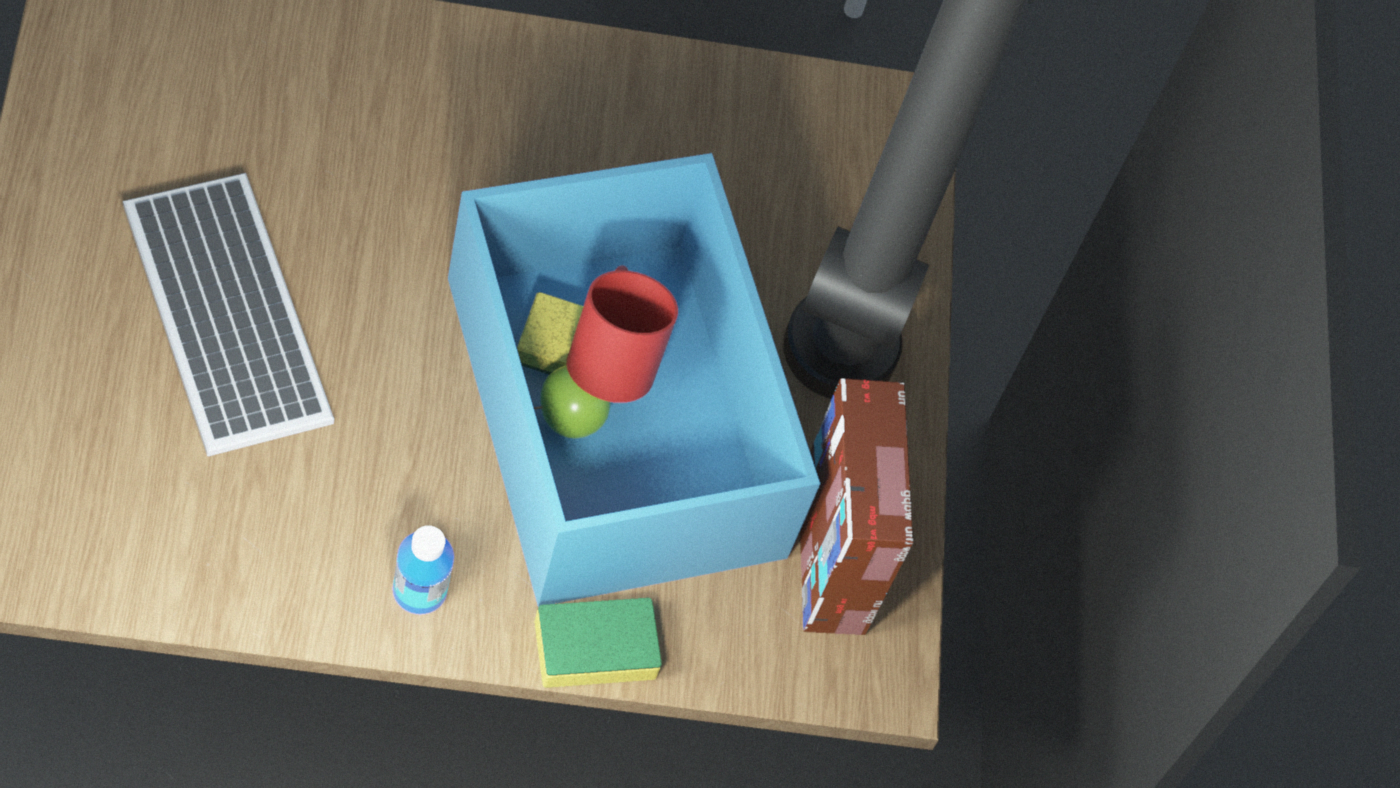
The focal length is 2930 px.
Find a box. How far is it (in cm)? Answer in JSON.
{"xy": [856, 508], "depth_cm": 273.6}
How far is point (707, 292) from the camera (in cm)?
302.5
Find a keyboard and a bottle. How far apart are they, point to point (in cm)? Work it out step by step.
Keyboard: at (227, 314), depth ≈ 296.0 cm
Bottle: at (423, 571), depth ≈ 278.0 cm
Difference in the image plane ≈ 32.9 cm
Depth difference = 296.0 - 278.0 = 18.0 cm
Straight-line distance = √(difference in the image plane² + depth difference²) = √(32.9² + 18.0²) = 37.5 cm
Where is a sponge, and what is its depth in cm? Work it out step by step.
Location: (597, 642)
Opposite edges: (538, 646), (657, 637)
Size in the image = √((657 - 538)² + (646 - 637)²) = 119 px
Physical size ≈ 11.6 cm
Distance from the camera = focal length × physical size / size in the image = 2930 × 11.6 / 119 = 285.6 cm
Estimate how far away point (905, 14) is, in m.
4.265
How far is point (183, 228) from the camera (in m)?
2.996
